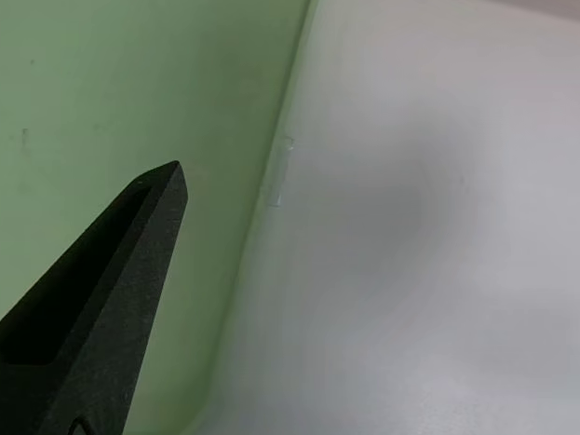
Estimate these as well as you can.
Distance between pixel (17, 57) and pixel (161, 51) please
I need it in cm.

6.3

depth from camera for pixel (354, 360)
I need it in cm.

24.5

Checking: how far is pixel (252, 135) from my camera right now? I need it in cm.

26.3

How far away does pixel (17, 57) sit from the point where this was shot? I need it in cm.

27.8

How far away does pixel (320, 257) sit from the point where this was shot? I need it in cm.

25.3

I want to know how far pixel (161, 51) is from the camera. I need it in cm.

27.3

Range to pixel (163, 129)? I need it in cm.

26.7

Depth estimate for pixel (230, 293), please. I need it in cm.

25.3

